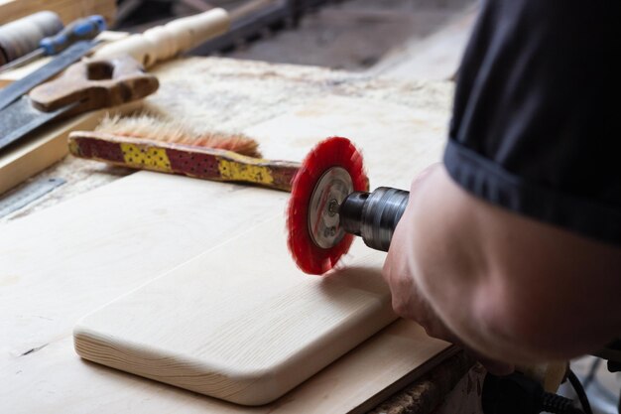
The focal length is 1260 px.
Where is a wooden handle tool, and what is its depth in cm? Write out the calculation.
Position in the image: (182, 159)
Endpoints: (68, 139), (293, 177)
Size in pixels = sqrt((293 - 68)^2 + (177 - 139)^2) = 228 px
Physical size: about 24.0 cm
Distance from the camera = focal length * physical size / size in pixels = 1260 * 24.0 / 228 = 132.6 cm
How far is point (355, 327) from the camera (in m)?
1.01
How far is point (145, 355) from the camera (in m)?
0.99
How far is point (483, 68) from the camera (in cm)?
76.0
